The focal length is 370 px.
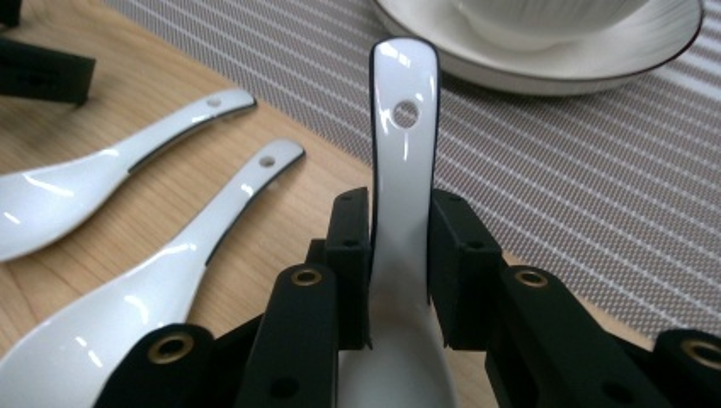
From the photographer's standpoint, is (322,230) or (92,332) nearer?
(92,332)

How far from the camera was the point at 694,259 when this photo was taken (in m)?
0.151

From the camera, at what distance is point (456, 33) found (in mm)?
215

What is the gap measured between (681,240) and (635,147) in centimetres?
5.1

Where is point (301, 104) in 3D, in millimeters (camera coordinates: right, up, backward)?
(-30, 51, -190)

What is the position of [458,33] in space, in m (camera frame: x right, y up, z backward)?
(0.057, 0.099, -0.215)

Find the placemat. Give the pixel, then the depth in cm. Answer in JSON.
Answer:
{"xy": [596, 196], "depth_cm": 16.6}

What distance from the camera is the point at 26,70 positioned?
15.3 centimetres

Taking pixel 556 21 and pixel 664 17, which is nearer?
pixel 556 21

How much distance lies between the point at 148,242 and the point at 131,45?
0.133 metres

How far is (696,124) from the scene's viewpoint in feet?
0.623

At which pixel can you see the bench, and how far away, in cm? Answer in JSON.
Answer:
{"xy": [170, 109], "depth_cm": 18.7}

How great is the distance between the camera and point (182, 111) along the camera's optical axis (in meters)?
0.171

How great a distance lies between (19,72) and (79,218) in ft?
0.221

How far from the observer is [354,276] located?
3.00 inches

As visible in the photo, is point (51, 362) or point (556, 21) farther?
point (556, 21)

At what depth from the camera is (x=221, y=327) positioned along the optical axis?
133 millimetres

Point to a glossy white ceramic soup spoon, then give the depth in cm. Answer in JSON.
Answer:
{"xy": [405, 170], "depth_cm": 8.8}

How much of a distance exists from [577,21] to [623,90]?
65 mm

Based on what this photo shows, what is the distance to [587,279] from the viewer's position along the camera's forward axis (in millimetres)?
146
